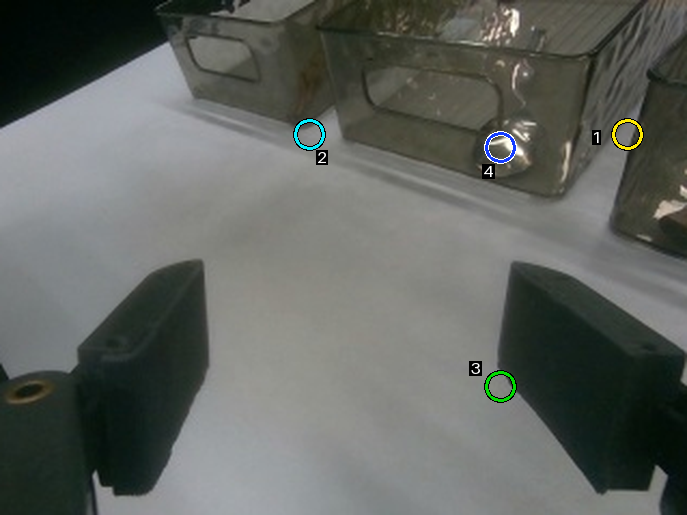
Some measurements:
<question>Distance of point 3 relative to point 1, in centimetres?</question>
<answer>18.1cm</answer>
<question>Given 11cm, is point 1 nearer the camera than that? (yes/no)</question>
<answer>no</answer>
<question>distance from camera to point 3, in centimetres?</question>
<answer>18.4cm</answer>
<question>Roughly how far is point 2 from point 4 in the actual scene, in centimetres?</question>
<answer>14.4cm</answer>
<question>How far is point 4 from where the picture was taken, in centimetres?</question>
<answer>24.4cm</answer>
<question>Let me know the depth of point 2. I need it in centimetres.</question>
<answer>33.6cm</answer>
